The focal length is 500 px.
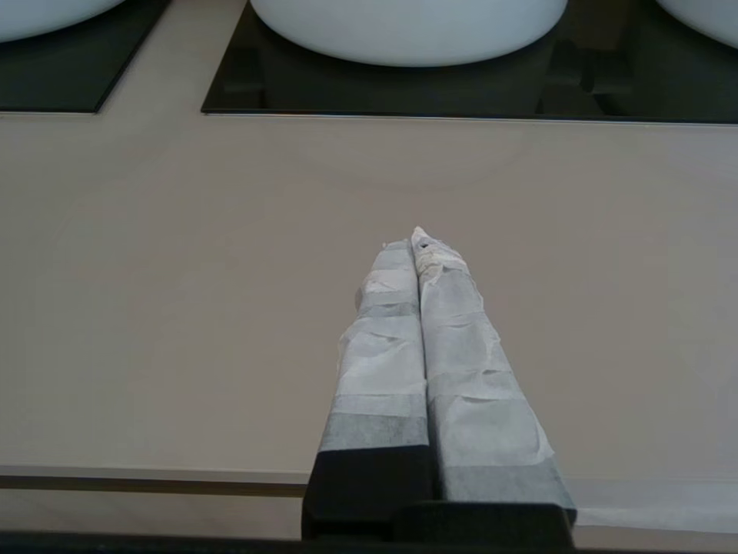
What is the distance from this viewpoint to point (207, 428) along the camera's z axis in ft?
0.729

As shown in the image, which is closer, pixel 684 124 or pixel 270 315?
pixel 270 315

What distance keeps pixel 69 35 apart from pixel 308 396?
0.422 m

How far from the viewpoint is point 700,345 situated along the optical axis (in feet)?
0.791

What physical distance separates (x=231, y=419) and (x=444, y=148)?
0.720ft

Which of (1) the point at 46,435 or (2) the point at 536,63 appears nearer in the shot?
(1) the point at 46,435

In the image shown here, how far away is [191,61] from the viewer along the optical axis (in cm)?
41.1

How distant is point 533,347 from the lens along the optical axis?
24.4 cm

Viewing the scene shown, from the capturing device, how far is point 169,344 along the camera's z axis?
249 mm

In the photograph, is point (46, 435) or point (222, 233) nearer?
point (46, 435)

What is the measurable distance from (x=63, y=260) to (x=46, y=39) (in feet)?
0.908

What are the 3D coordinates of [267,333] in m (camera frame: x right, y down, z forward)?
(-0.052, 0.029, 0.251)

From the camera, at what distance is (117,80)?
1.311 feet

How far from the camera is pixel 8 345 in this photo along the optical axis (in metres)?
0.251

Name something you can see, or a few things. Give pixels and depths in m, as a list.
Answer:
- table (112, 292): 0.270 m

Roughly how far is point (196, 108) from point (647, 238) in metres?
0.321

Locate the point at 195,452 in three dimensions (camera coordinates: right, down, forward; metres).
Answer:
(-0.076, 0.077, 0.216)

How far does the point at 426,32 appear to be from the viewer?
377 mm
